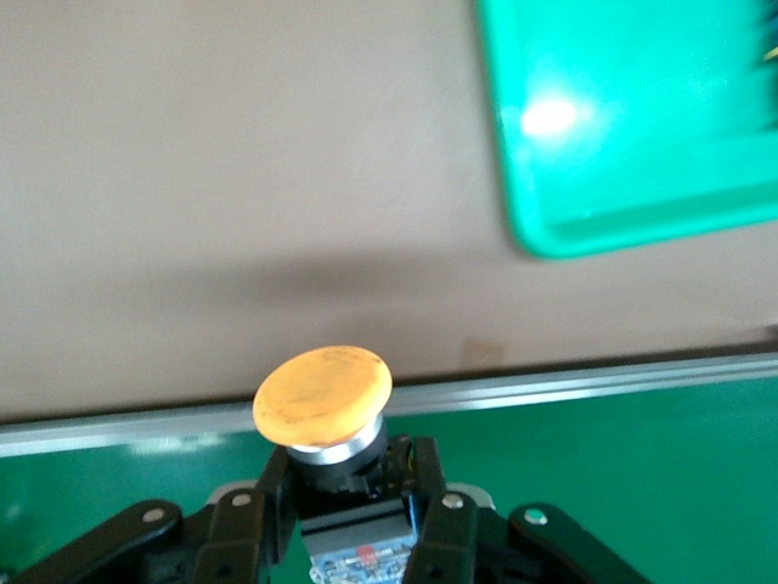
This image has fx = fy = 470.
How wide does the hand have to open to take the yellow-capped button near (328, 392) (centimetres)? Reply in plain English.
To grasp the yellow-capped button near (328, 392), the gripper must open about 4.0 centimetres.
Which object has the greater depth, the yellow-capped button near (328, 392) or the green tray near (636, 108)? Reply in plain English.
Between the yellow-capped button near (328, 392) and the green tray near (636, 108), the more distant from the lens is the green tray.
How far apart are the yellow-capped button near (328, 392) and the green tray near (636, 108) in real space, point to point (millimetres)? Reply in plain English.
Taking depth into account, the yellow-capped button near (328, 392) and the green tray near (636, 108) are 256 millimetres apart.
